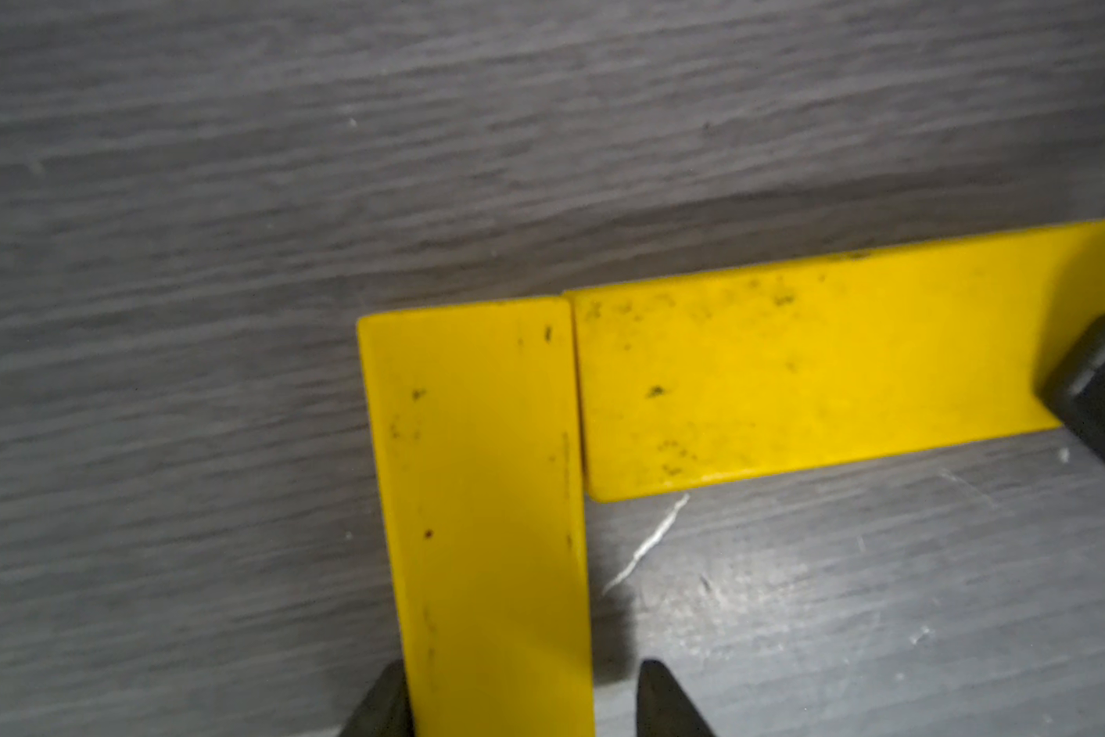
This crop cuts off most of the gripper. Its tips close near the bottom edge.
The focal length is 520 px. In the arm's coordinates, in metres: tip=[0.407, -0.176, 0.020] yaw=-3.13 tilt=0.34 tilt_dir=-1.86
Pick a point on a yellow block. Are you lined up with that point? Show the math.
Yellow block: at (472, 398)
Going straight down, the gripper lands at: (515, 694)
Gap right in the picture ≈ -0.006 m
Gap up in the picture ≈ 0.054 m
Picture right, in the arm's axes = (cos(yaw), sin(yaw)) = (cos(-3.13), sin(-3.13)) = (-1.000, -0.012)
Picture up, in the arm's axes = (-sin(yaw), cos(yaw)) = (0.012, -1.000)
Move = gap right * picture right + gap up * picture up = -0.006 * (-1.000, -0.012) + 0.054 * (0.012, -1.000) = (0.007, -0.054) m
New position = tip + move = (0.407, -0.176) + (0.007, -0.054) = (0.414, -0.230) m
Length of the move = sqrt(0.007^2 + (-0.054)^2) = 0.054 m
Lined up (within 0.02 m)? 0.054 >= 0.02, so no
